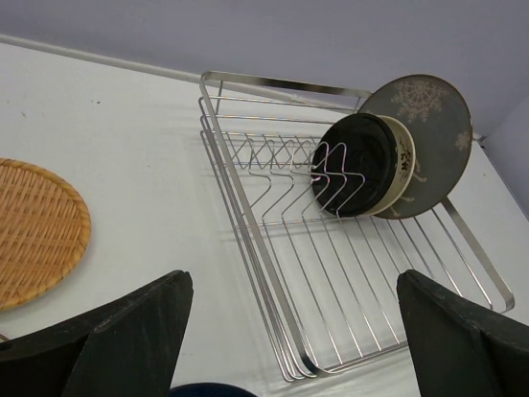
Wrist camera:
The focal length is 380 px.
If the gripper were to line up with the rack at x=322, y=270, would it shift left or right? Tell me briefly.
Right for the rack.
teleop check: sideways distance from claw to the orange woven plate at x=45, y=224? Tell me briefly.
Should be 10.5 inches to the left.
Forward gap along the tool axis between gripper tips and the orange woven plate? Tell me briefly.
Approximately 6.7 inches.
